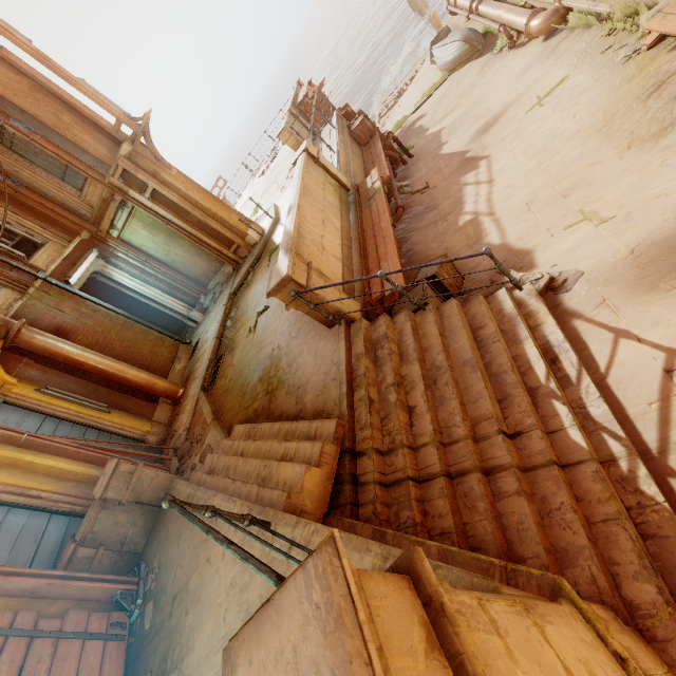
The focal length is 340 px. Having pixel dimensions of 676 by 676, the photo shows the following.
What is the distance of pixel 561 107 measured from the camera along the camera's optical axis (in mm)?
7785

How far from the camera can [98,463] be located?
6.45 m

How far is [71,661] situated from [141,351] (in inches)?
316

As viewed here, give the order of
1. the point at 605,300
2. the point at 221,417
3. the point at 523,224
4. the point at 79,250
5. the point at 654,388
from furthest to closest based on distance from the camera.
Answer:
the point at 79,250 → the point at 221,417 → the point at 523,224 → the point at 605,300 → the point at 654,388

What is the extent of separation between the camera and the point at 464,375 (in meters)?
4.16

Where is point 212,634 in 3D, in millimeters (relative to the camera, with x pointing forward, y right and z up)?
(3102, -1149, -2719)

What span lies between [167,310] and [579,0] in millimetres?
15523

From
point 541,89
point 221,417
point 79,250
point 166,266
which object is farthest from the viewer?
point 166,266

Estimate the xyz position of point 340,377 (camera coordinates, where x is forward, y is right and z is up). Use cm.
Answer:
(462, 4, -54)

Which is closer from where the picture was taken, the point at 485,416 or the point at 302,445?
the point at 485,416

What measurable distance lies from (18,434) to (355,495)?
6.10 m

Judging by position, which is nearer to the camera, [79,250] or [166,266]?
[79,250]

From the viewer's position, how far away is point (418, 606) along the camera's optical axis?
1097 mm

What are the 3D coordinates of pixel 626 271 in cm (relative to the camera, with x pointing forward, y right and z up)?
(411, 351, 80)

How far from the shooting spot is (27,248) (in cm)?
1137

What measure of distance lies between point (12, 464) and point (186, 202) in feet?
26.8

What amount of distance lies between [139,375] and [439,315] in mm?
8317

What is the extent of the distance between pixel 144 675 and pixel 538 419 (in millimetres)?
5060

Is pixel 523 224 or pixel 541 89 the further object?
pixel 541 89

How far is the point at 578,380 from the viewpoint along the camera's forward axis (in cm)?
370

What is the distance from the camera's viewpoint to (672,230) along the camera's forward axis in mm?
4074

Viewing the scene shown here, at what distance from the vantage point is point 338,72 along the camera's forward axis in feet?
215

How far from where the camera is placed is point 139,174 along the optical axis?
32.7ft
